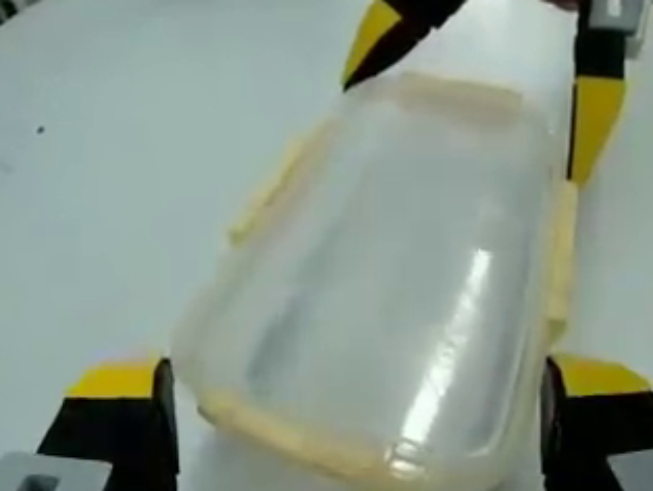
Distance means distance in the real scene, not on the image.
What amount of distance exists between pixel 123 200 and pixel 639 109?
400 millimetres

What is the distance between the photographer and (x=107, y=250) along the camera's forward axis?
25.2cm

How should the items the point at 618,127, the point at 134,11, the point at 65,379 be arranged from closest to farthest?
the point at 65,379 → the point at 618,127 → the point at 134,11

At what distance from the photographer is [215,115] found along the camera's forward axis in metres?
0.331

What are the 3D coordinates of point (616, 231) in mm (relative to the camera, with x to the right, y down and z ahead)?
(166, 0, 216)

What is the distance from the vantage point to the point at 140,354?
0.677 feet

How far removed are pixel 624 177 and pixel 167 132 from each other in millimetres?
336

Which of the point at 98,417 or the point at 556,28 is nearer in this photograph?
the point at 98,417

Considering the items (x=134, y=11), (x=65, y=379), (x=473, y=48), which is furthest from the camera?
(x=134, y=11)

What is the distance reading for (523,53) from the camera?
348 millimetres

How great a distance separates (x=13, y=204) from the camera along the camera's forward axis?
28.9cm

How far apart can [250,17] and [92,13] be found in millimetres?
340

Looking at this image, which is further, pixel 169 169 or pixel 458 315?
pixel 169 169

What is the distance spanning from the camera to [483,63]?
342 mm

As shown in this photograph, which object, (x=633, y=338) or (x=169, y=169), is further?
(x=169, y=169)

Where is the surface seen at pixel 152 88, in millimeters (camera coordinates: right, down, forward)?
(-166, -140, 374)

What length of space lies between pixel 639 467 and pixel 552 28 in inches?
17.91

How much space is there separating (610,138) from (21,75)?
661mm

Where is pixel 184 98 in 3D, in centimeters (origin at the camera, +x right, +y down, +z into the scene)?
(-12.5, -12.2, 35.4)

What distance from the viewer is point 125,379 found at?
0.097 metres

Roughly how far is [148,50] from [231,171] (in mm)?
259

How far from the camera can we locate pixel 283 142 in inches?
11.80

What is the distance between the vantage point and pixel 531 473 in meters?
0.150
